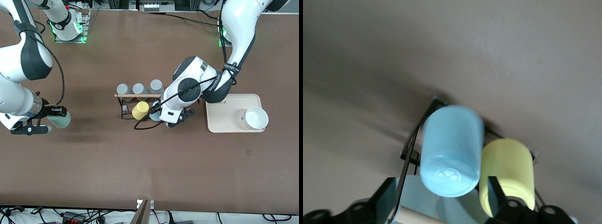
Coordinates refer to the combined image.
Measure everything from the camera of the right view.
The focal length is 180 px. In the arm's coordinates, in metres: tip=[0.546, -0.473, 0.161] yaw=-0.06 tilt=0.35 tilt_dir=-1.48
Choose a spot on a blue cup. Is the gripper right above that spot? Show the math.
Blue cup: at (450, 149)
Spot straight below the gripper: (442, 171)
Gap right in the image ≈ 0.009 m
Gap up in the image ≈ 0.020 m
Image right, in the arm's axes = (cos(yaw), sin(yaw)) = (cos(-0.06), sin(-0.06)) = (0.998, -0.060)
Image up, in the arm's axes = (-sin(yaw), cos(yaw)) = (0.060, 0.998)
Move = gap right × image right + gap up × image up = 0.009 × (0.998, -0.060) + 0.020 × (0.060, 0.998) = (0.010, 0.019) m
New position = tip + move = (0.546, -0.473) + (0.010, 0.019) = (0.556, -0.454) m
Length of the move = √(0.010² + 0.019²) = 0.021 m
Lined up (within 0.02 m)? 0.021 ≥ 0.02, so no
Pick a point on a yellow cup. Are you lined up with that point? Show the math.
Yellow cup: at (508, 173)
Spot straight below the gripper: (442, 171)
Gap right in the image ≈ 0.079 m
Gap up in the image ≈ -0.033 m
Image right, in the arm's axes = (cos(yaw), sin(yaw)) = (cos(-0.06), sin(-0.06)) = (0.998, -0.060)
Image up, in the arm's axes = (-sin(yaw), cos(yaw)) = (0.060, 0.998)
Move = gap right × image right + gap up × image up = 0.079 × (0.998, -0.060) + (-0.033) × (0.060, 0.998) = (0.077, -0.038) m
New position = tip + move = (0.546, -0.473) + (0.077, -0.038) = (0.623, -0.511) m
Length of the move = √(0.077² + (-0.038)²) = 0.086 m
Lined up (within 0.02 m)? 0.086 ≥ 0.02, so no
